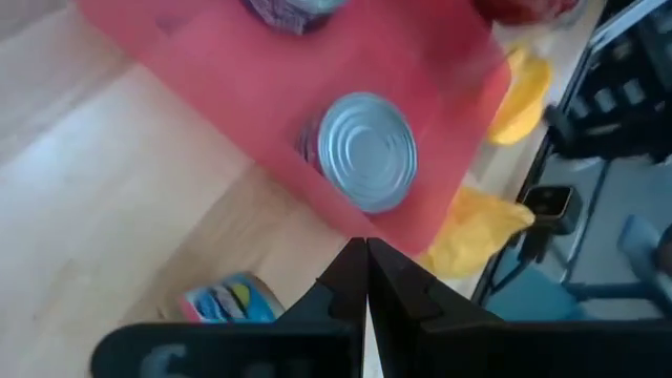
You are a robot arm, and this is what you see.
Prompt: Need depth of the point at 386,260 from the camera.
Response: approximately 8.6 centimetres

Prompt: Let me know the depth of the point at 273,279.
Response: approximately 22.8 centimetres

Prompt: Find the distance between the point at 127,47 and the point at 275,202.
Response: approximately 12.6 centimetres

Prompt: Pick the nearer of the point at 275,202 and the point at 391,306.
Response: the point at 391,306

